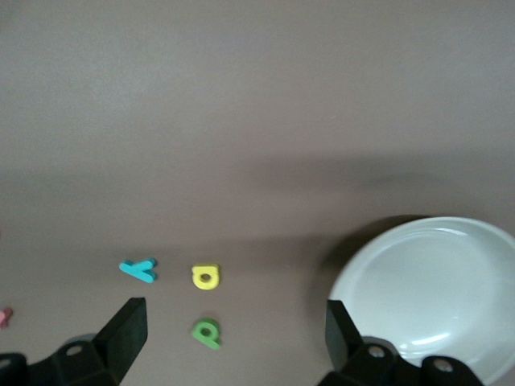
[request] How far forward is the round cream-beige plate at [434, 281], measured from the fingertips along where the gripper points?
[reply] 0.135 m.
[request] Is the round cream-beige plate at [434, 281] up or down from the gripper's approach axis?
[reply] Down.
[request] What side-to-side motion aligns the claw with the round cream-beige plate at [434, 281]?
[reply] 0.185 m right.
